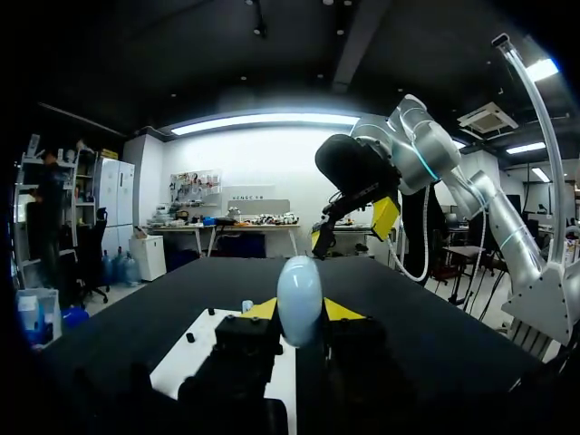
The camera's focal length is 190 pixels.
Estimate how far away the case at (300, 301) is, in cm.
10.6
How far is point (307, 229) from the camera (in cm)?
314.0
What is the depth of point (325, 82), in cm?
252.3
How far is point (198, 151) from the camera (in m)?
3.055
